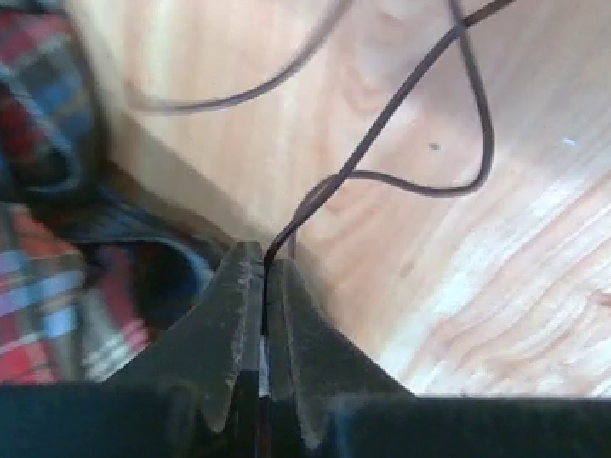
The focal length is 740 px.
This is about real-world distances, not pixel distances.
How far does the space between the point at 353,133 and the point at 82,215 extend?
0.123m

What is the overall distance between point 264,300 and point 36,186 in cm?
17.8

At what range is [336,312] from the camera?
0.265m

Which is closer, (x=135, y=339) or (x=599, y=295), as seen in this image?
(x=599, y=295)

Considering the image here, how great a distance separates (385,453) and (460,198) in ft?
0.542

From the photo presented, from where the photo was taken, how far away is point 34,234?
240mm

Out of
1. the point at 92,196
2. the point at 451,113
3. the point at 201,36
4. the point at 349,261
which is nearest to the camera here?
the point at 451,113

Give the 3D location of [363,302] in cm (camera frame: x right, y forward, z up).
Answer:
(1.9, 25.1, -2.4)

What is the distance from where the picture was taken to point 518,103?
164mm

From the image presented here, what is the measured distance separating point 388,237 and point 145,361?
0.462 ft

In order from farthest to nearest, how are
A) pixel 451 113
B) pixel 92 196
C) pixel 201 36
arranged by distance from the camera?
pixel 92 196 > pixel 201 36 > pixel 451 113

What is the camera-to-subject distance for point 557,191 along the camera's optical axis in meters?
0.173

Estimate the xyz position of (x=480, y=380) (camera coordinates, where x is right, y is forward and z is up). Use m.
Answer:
(0.055, 0.238, -0.047)

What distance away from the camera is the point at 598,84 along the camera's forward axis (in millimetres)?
150

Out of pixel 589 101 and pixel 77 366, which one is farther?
pixel 77 366

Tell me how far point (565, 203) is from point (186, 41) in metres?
0.119

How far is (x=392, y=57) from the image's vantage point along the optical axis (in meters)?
0.176

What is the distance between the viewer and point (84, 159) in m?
0.261

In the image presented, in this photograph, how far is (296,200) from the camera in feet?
0.775

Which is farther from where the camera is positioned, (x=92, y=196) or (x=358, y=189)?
(x=92, y=196)

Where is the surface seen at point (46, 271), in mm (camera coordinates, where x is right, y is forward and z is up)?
(-82, 231, -13)

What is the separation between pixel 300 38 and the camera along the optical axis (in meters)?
0.191

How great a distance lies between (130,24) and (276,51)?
0.061 m
